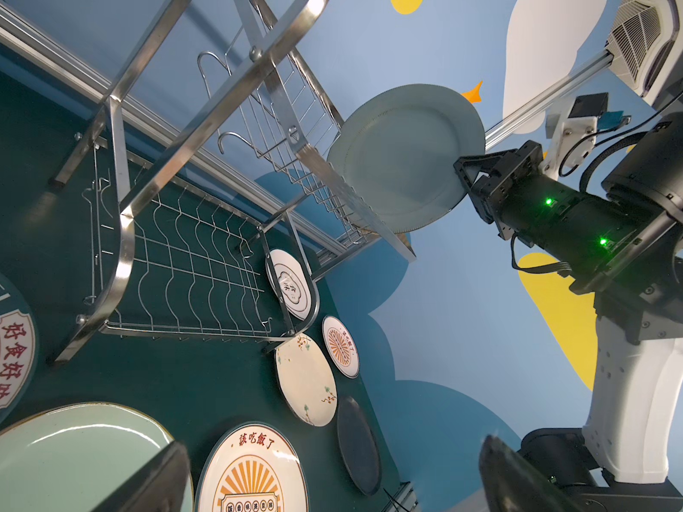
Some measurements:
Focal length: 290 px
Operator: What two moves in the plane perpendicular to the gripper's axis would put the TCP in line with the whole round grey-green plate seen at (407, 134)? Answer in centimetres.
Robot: 9.8 right / 7.2 up
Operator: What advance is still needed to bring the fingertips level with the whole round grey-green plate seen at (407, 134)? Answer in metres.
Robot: 0.365
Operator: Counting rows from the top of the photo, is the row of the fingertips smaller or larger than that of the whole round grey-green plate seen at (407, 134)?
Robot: larger
